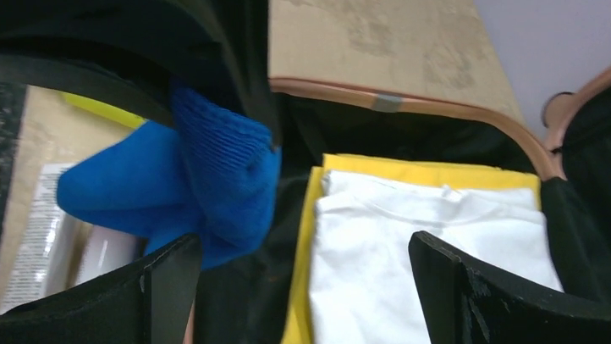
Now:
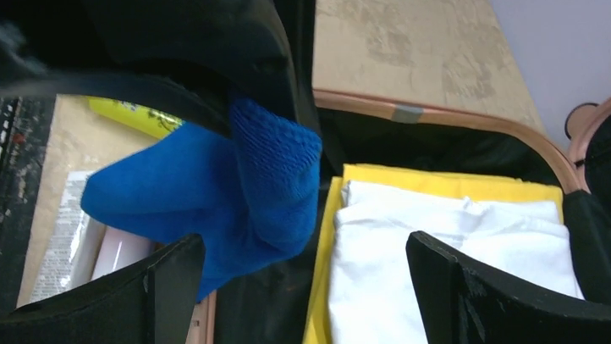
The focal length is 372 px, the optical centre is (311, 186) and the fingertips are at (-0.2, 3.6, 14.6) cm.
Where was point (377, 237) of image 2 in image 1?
[357, 226]
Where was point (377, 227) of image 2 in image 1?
[357, 216]
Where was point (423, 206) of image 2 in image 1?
[403, 194]
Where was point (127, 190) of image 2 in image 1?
[98, 186]
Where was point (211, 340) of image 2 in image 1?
[190, 330]
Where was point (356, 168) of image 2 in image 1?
[337, 157]
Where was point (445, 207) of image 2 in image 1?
[425, 195]
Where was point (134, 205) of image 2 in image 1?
[106, 201]
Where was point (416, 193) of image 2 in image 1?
[396, 182]
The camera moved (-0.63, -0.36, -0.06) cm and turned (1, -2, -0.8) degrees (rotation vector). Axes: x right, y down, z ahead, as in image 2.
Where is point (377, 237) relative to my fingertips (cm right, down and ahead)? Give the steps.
Same point in image 1: (357, 226)
Lens distortion: small
With the camera's turn undone = (357, 226) rotated by (-1, 2, 0.8) degrees = (370, 234)
Parallax in x = 370 − 377 = -7 px, too small to triangulate
Estimated depth ≈ 32.4 cm
Right of the camera = (x − centre x) × depth ÷ focal length = (377 − 311) × 32.4 ÷ 372 = 5.7 cm
Down from the camera = (y − centre y) × depth ÷ focal length = (237 − 186) × 32.4 ÷ 372 = 4.4 cm
Offset = (right, down, depth) − fingertips = (5.7, 4.4, 32.4) − (-0.2, 3.6, 14.6) = (5.9, 0.8, 17.8) cm
Between the fingers? no
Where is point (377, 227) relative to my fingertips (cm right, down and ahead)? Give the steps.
Same point in image 1: (357, 216)
Lens distortion: small
With the camera's turn undone = (357, 216) rotated by (-1, 2, 0.8) degrees = (370, 223)
Parallax in x = 370 − 377 = -7 px, too small to triangulate
Estimated depth ≈ 32.7 cm
Right of the camera = (x − centre x) × depth ÷ focal length = (377 − 311) × 32.7 ÷ 372 = 5.8 cm
Down from the camera = (y − centre y) × depth ÷ focal length = (227 − 186) × 32.7 ÷ 372 = 3.6 cm
Offset = (right, down, depth) − fingertips = (5.8, 3.6, 32.7) − (-0.2, 3.6, 14.6) = (6.0, 0.0, 18.1) cm
Between the fingers? no
